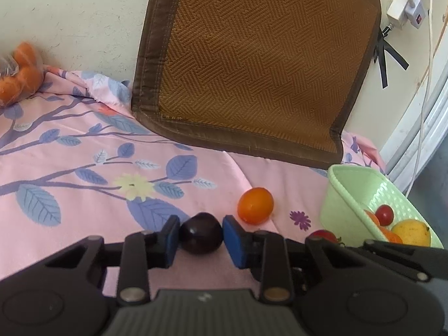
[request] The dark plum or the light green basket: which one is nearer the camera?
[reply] the dark plum
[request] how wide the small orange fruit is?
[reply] 1.1 inches
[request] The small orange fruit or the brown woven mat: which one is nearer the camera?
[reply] the small orange fruit
